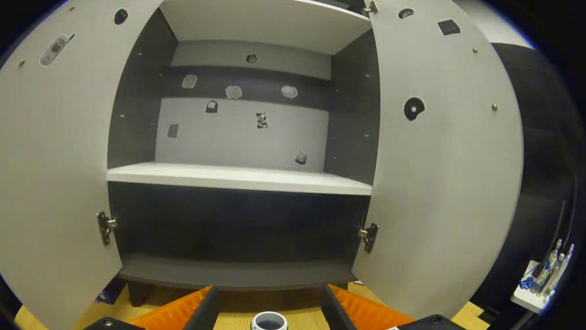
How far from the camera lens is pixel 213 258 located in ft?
1.174

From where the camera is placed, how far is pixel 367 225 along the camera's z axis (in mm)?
357

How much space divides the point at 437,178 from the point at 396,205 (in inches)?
3.58

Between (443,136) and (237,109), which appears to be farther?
(237,109)

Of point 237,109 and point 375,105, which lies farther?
point 237,109

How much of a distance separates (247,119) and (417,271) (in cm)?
55.4

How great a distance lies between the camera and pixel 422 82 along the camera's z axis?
249 mm

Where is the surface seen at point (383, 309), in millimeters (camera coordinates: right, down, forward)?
(60, 97, 90)

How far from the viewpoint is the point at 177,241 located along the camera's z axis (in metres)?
0.393

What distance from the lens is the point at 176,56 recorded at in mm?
486

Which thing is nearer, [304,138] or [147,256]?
[147,256]

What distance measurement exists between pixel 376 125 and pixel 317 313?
0.468 metres

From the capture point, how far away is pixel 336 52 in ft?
1.871

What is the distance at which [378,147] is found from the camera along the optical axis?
359 millimetres

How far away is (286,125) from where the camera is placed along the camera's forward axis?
1.958 ft

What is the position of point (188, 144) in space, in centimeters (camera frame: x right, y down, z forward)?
(-28.5, -7.0, 52.7)

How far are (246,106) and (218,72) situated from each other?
0.149 meters

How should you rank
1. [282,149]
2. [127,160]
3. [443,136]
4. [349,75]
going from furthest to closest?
[282,149]
[349,75]
[127,160]
[443,136]

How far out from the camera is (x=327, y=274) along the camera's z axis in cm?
35.3

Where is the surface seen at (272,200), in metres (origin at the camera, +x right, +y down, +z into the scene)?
(-0.057, 0.114, 0.586)

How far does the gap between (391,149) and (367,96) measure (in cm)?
16.5

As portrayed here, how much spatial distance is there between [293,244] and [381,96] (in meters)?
0.418

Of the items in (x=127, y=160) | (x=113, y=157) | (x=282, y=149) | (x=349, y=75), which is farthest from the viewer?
(x=282, y=149)
